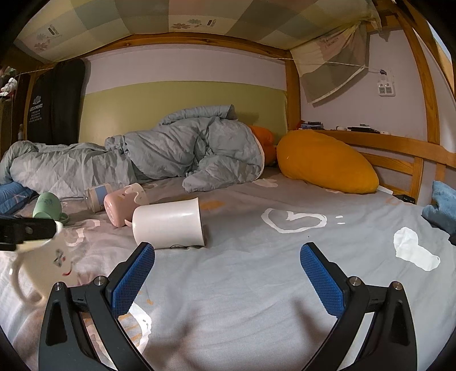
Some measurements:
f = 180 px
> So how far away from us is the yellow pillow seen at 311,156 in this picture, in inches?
approx. 24.4 inches
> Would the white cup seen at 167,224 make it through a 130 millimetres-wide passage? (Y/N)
Y
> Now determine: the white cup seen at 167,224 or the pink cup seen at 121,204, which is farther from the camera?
the pink cup
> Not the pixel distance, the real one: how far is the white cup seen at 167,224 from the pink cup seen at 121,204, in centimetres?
approx. 15.7 centimetres
